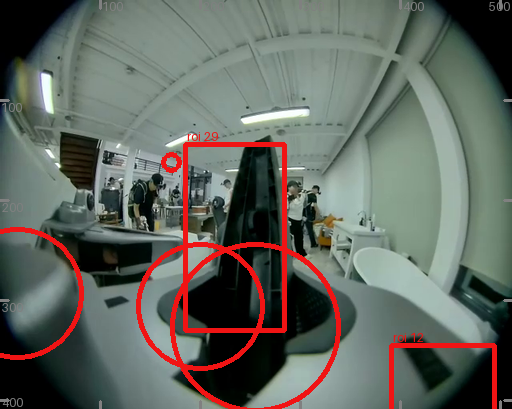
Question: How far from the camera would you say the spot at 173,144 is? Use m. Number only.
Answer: 2.61

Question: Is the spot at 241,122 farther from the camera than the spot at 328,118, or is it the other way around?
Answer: spot at 241,122

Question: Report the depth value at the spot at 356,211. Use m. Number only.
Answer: 2.11

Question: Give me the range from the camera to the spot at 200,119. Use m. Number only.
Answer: 2.21

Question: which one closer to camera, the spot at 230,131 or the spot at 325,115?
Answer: spot at 325,115

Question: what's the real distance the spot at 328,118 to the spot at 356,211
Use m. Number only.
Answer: 2.04

